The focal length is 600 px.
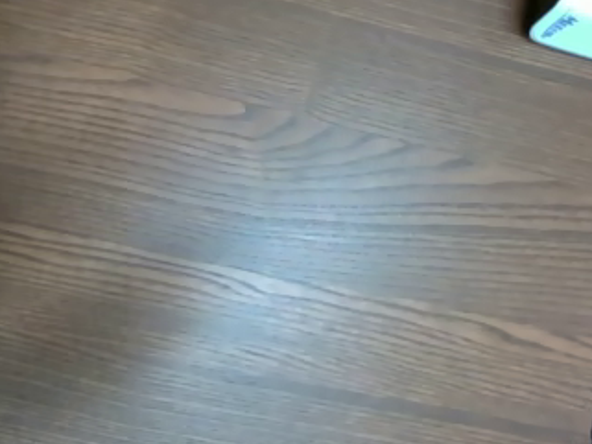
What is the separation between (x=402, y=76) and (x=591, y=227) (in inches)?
7.77

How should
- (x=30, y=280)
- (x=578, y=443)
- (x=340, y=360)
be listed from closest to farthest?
(x=578, y=443), (x=30, y=280), (x=340, y=360)

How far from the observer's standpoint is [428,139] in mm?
481

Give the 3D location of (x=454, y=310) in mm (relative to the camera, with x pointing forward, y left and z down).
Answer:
(475, -120, 67)

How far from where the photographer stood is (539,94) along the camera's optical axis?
0.506 meters

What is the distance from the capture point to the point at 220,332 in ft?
1.422

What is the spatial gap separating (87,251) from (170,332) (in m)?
0.082

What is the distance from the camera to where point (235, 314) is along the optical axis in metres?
0.437

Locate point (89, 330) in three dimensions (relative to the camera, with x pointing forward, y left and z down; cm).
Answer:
(41.3, 14.5, 7.6)

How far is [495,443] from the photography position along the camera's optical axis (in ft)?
1.556

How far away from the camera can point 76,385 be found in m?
0.409

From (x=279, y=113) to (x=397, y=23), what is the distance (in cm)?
12.6

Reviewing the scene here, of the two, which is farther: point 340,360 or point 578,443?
point 340,360

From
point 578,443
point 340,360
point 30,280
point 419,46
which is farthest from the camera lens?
point 419,46

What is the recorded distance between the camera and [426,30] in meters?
0.488

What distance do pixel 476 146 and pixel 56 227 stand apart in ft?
1.081

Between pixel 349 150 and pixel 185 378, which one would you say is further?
pixel 349 150

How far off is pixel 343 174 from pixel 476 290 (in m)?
0.137

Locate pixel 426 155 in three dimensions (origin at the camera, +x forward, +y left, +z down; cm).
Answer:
(48.0, -10.2, -5.3)

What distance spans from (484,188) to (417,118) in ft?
0.252

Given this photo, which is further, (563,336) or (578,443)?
(563,336)

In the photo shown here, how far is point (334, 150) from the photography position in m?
0.463

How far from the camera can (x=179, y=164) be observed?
17.16 inches
